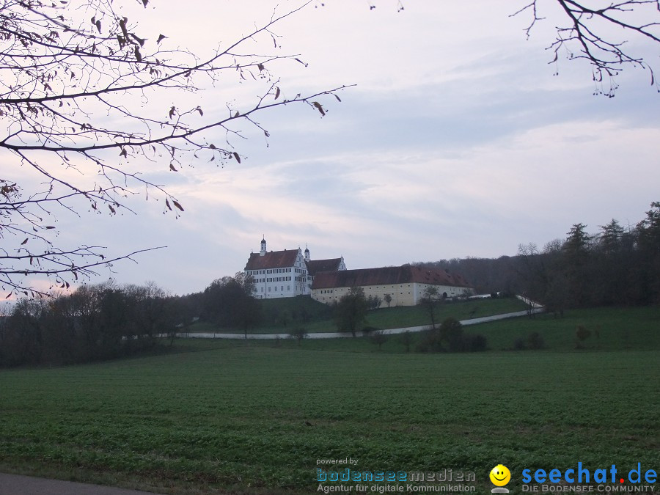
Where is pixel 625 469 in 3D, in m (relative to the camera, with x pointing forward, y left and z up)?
(8.91, -4.31, -3.24)

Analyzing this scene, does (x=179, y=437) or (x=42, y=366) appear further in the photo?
(x=42, y=366)

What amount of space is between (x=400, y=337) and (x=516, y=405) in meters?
60.3

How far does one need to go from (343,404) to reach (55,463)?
9833 millimetres

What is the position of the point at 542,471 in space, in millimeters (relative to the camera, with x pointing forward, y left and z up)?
(8914, -3091, -3267)

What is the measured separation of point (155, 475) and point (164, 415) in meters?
8.42

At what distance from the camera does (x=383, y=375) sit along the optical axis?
1364 inches

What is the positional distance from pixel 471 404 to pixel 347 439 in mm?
7255

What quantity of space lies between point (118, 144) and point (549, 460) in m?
7.77

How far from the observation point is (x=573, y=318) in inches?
3137

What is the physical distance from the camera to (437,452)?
10367 millimetres

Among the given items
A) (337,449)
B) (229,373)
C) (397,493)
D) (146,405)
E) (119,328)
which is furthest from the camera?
(119,328)

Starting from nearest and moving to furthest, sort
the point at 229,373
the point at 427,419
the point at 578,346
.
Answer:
the point at 427,419, the point at 229,373, the point at 578,346

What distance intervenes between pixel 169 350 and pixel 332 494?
69687mm

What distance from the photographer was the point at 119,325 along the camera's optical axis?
7269 cm

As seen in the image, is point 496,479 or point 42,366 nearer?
point 496,479

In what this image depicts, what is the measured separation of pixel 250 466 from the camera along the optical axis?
9945 millimetres

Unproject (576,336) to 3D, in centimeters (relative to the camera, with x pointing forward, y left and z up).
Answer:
(6400, -2580, -935)

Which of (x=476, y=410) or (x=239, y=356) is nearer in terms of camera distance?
(x=476, y=410)

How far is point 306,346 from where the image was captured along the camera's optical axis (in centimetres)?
7800

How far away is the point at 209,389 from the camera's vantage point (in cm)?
2770

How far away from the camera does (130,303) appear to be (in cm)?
7362

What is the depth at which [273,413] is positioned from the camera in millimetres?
17562
